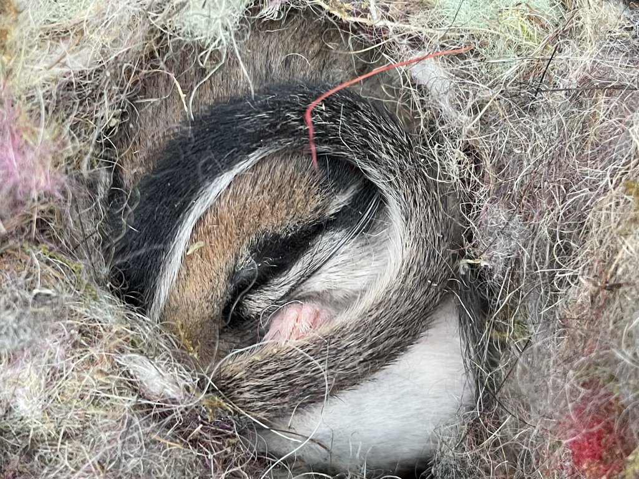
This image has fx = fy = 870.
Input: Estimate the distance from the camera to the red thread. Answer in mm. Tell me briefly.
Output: The red thread sits 162 millimetres from the camera.
